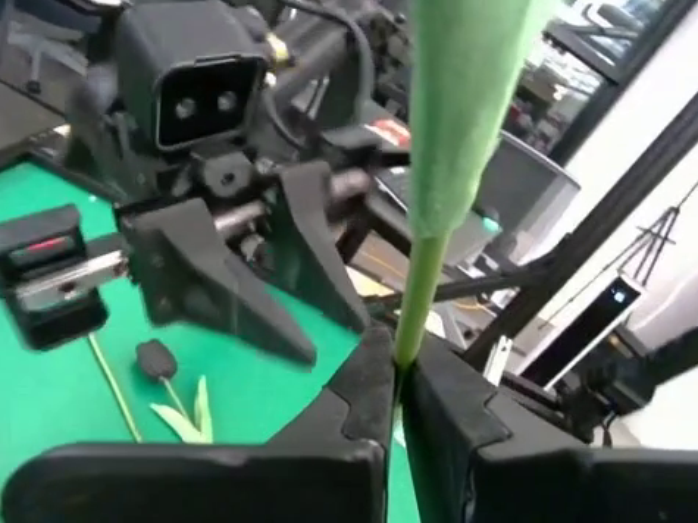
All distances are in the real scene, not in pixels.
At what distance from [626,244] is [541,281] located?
10.593 ft

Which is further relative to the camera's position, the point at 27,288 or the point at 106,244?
the point at 106,244

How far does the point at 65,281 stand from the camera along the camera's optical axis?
0.176m

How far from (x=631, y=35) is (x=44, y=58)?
3546 mm

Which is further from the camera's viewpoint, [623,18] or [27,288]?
[623,18]

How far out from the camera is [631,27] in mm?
2948

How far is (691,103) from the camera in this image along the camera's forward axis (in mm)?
586

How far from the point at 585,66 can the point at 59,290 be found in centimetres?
373.5

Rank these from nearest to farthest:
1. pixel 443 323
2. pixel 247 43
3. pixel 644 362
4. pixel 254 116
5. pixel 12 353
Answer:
pixel 247 43 < pixel 254 116 < pixel 12 353 < pixel 644 362 < pixel 443 323

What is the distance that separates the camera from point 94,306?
0.191 metres

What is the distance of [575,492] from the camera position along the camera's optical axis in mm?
37

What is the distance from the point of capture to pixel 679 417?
8.705 feet

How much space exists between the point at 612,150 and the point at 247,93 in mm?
3545

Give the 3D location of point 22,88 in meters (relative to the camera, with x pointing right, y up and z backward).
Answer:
(-1.734, 0.917, -2.519)

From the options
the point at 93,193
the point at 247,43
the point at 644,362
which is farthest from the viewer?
the point at 644,362

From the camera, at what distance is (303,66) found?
0.368 m

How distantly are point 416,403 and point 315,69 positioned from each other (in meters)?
0.343

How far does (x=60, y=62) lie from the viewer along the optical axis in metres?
2.772

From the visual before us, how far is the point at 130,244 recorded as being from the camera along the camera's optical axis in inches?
6.98

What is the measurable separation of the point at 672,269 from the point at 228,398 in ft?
12.010

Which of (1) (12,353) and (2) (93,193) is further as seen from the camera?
(2) (93,193)

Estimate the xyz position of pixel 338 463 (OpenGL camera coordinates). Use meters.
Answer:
(-0.001, -0.015, -0.034)

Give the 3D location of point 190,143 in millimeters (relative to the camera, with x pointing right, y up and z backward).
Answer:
(-67, 50, -202)
